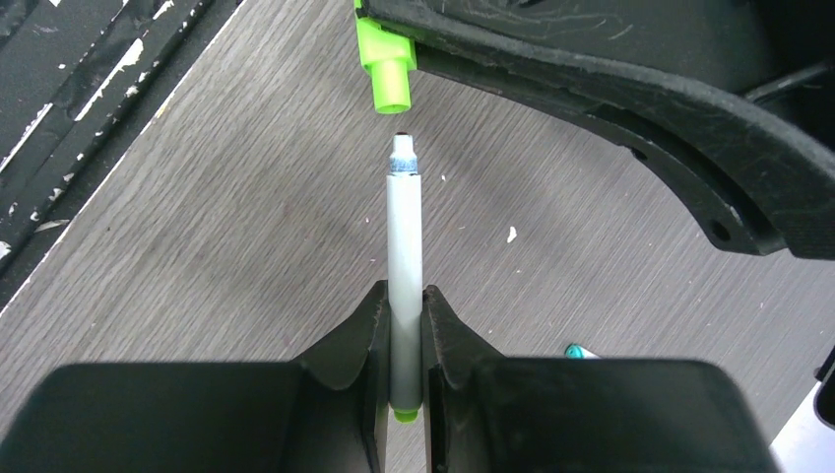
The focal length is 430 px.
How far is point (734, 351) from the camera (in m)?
0.418
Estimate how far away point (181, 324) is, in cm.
20.8
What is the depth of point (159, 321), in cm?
20.4
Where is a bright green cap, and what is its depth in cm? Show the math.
Location: (387, 49)
Edge pixels: (363, 67), (415, 61)
Span in the image = sqrt((415 - 363)^2 + (67 - 61)^2) = 52 px
Real span: about 1.3 cm
Depth = focal length * real span / span in the image = 430 * 1.3 / 52 = 10.8 cm
